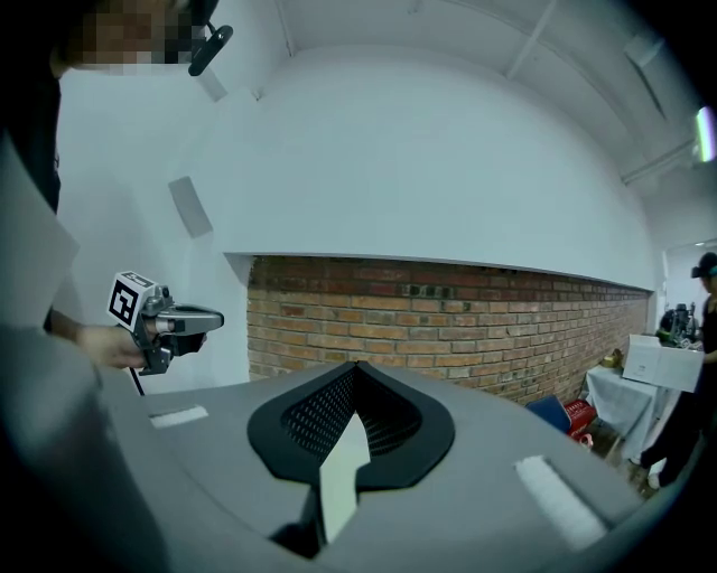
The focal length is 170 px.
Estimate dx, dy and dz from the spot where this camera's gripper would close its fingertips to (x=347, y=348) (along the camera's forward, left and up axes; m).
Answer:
(0.560, 0.040, -0.219)

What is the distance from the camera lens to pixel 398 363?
653 mm

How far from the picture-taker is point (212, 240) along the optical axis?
1.678 ft

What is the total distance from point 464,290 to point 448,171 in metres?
0.482

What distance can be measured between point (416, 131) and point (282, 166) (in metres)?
0.555

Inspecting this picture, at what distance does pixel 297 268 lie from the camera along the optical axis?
0.692 meters

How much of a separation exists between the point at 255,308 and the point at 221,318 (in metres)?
0.523

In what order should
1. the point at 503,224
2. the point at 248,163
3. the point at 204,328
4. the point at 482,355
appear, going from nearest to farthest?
1. the point at 204,328
2. the point at 503,224
3. the point at 248,163
4. the point at 482,355

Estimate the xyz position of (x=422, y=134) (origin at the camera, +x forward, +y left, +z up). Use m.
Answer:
(0.534, -0.259, 0.602)

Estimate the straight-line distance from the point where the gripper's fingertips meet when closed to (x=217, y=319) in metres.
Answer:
0.253

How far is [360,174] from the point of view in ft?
1.761

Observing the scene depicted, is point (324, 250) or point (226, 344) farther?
point (226, 344)

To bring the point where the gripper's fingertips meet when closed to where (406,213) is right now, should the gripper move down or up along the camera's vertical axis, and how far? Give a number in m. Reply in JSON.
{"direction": "up", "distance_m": 0.283}

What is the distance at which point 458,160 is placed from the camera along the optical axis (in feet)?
1.720

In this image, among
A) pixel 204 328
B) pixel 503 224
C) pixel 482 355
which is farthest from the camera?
pixel 482 355

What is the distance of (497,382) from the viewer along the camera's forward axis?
2.038ft

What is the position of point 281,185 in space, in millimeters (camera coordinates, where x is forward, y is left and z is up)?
(547, 288, 363)

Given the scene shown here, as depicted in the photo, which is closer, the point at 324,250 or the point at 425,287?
the point at 324,250

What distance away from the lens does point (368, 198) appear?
533mm

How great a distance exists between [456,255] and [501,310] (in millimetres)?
418

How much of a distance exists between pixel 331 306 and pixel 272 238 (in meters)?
0.339

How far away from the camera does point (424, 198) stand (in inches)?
20.68

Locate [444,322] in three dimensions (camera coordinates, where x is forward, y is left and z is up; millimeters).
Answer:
(654, -355, -169)

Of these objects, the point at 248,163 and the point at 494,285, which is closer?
the point at 248,163

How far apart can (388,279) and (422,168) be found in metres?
0.445

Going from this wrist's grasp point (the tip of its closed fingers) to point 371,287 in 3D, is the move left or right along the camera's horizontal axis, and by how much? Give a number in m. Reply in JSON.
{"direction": "right", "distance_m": 0.056}

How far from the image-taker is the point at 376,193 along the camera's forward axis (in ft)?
1.746
